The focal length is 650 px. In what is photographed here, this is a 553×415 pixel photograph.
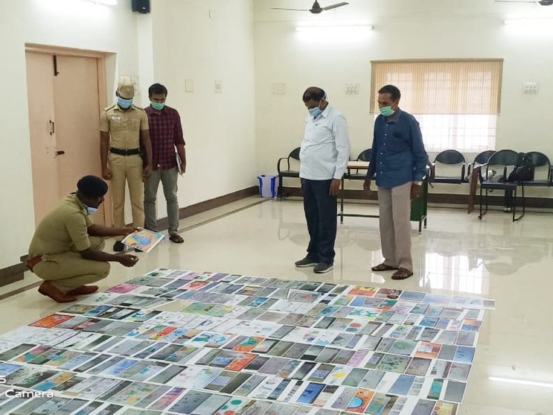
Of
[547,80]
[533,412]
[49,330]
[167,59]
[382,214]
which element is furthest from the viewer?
[547,80]

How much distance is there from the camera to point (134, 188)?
6.77m

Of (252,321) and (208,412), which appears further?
(252,321)

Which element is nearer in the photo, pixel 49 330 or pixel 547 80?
pixel 49 330

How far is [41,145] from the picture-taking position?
6.47 metres

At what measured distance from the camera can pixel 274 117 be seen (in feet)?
35.9

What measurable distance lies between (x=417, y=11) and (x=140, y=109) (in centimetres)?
503

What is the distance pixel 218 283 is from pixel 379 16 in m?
6.08

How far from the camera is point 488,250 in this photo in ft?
22.5

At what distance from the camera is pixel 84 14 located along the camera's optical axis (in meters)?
6.76

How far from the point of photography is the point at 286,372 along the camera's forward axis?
3.67 m

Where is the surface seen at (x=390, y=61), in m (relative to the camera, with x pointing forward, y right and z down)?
(10.05, 1.76, -2.25)

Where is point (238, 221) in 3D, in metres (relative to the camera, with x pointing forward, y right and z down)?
(8.54, -0.49, 0.18)

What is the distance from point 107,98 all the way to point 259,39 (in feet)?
13.4

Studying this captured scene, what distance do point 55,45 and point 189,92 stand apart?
244 cm

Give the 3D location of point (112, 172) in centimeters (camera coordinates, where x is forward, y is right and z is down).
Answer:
(672, -167, -36)

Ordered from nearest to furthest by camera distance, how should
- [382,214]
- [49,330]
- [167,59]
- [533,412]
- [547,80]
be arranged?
[533,412] → [49,330] → [382,214] → [167,59] → [547,80]

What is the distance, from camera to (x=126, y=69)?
7507mm

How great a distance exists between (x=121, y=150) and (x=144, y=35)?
5.58ft

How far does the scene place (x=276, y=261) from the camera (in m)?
6.38

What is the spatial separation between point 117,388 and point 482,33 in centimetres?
798

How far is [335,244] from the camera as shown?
7.23 meters

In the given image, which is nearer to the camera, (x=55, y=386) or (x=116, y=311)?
(x=55, y=386)
